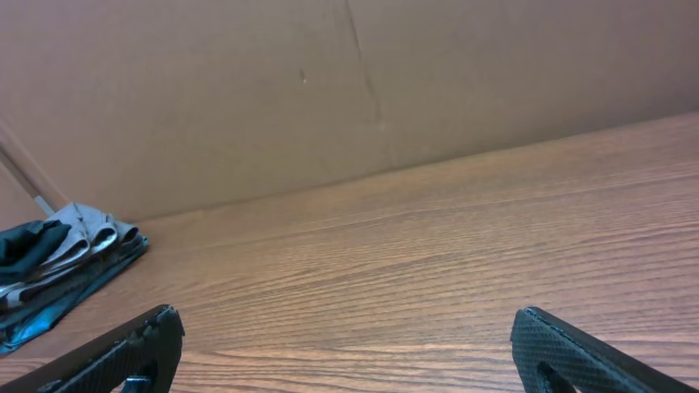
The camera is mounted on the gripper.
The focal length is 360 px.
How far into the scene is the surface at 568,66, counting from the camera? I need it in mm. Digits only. 503
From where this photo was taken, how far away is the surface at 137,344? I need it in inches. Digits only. 3.0
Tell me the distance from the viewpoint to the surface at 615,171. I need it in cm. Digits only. 43.1
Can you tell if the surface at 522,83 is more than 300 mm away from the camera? Yes.
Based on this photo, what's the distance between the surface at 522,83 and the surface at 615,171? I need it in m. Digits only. 0.181
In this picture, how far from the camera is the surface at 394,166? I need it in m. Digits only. 0.639
